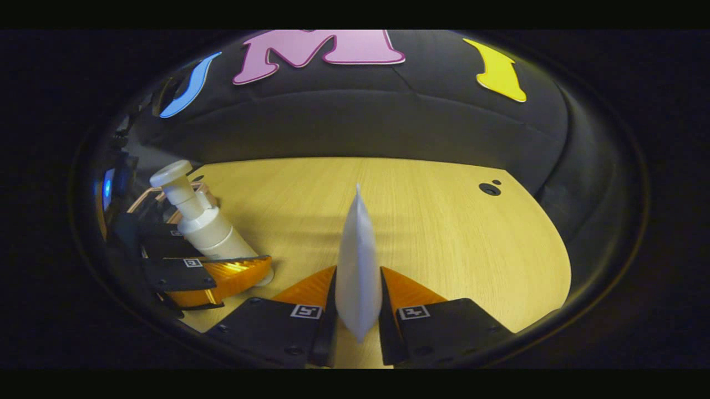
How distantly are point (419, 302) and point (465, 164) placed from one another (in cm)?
49.1

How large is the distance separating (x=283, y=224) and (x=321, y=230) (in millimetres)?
64

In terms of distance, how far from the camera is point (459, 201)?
264 millimetres

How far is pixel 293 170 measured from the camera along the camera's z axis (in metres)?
0.38

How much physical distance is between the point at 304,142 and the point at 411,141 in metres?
0.28

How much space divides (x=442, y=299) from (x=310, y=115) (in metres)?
0.44

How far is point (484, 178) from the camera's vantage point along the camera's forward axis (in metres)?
0.34

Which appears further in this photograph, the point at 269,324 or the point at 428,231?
the point at 428,231

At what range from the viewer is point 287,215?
0.25 metres

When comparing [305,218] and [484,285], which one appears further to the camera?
[305,218]

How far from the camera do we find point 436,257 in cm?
17.7

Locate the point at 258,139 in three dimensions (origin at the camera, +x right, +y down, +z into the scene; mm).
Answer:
(-287, -246, 380)

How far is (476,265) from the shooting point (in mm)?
157

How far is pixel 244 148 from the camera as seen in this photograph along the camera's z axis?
0.41m

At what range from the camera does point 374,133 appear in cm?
36.4

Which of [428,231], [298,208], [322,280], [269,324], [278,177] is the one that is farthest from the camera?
[278,177]

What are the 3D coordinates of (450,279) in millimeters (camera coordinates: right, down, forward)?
(107, 85, 150)

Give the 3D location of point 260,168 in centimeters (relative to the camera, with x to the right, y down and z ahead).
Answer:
(-27.3, -14.5, 41.0)

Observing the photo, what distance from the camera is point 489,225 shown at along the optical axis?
208 millimetres

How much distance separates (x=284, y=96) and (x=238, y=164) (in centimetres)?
34.5

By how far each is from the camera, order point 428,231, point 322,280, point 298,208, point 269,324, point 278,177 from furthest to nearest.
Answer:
point 278,177
point 298,208
point 428,231
point 322,280
point 269,324

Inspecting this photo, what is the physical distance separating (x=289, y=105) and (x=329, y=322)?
1.458 feet

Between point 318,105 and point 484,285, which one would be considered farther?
point 318,105
